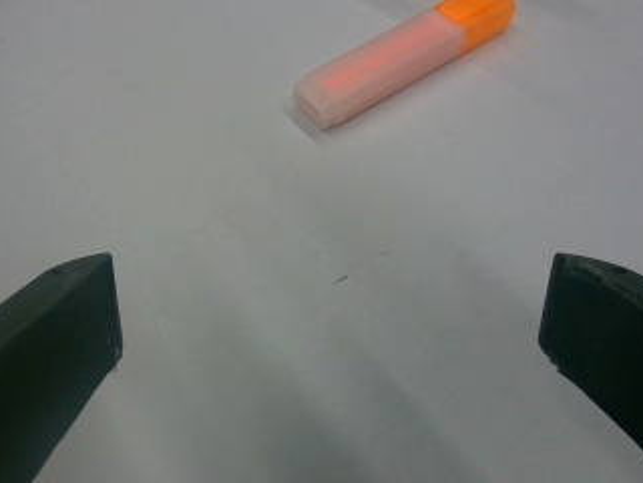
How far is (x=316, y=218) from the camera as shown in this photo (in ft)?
0.56

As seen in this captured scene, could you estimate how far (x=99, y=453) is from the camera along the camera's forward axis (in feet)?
0.42

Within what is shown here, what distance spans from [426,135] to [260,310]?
0.338 feet

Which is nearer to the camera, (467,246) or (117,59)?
(467,246)

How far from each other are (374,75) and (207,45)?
9.4 cm

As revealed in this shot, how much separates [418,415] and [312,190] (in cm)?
9.1

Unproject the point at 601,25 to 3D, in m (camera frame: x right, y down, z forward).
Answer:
(0.137, -0.106, 0.222)

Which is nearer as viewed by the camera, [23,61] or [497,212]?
[497,212]

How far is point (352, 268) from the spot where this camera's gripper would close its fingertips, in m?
0.05

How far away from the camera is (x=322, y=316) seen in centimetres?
15.0

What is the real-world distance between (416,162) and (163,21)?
16.2 centimetres

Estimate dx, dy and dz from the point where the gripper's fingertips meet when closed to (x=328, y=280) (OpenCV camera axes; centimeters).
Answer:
(0.2, 0.8, 4.4)

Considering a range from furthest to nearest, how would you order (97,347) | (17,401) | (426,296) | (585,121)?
1. (585,121)
2. (426,296)
3. (97,347)
4. (17,401)

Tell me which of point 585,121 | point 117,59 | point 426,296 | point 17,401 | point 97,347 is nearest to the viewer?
point 17,401

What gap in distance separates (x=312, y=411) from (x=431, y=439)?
0.04m

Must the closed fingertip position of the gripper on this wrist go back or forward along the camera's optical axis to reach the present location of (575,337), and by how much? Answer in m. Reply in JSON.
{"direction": "back", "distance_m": 0.029}

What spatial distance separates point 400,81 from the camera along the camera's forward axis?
7.72 inches

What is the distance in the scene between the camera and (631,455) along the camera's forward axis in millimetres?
130

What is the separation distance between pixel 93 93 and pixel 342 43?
4.98 inches

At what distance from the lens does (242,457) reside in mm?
128

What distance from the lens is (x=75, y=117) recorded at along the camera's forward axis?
0.652 feet

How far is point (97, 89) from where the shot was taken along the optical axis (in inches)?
8.19

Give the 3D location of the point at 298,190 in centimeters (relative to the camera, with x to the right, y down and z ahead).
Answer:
(-1.0, -2.1, 17.6)

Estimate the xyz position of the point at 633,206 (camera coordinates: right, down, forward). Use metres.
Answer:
(0.116, -0.013, 0.171)

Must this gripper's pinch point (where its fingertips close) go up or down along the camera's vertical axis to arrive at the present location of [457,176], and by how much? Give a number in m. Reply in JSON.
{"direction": "up", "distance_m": 0.033}

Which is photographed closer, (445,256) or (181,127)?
(445,256)

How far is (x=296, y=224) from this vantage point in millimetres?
168
